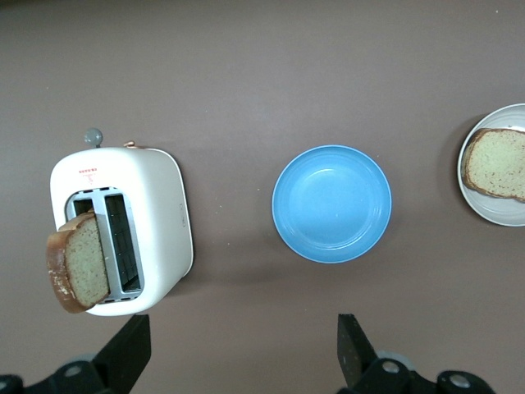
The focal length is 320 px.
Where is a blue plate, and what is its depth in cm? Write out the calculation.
Pixel: (332, 197)
Endpoints: (272, 204), (390, 204)
Span in the image = 390 - 272 = 118 px
Real span ≈ 19.7 cm
Distance = focal length * real span / span in the image = 320 * 19.7 / 118 = 53.4 cm
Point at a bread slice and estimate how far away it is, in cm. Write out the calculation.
Pixel: (75, 258)
Endpoints: (68, 222), (85, 310)
Span in the image = sqrt((85 - 68)^2 + (310 - 222)^2) = 90 px
Real span ≈ 10.3 cm
Distance = focal length * real span / span in the image = 320 * 10.3 / 90 = 36.6 cm
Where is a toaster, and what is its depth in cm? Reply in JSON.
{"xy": [132, 185], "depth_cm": 39.9}
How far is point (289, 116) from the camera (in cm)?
53.8
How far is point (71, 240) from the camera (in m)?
0.353
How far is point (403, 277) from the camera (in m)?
0.563
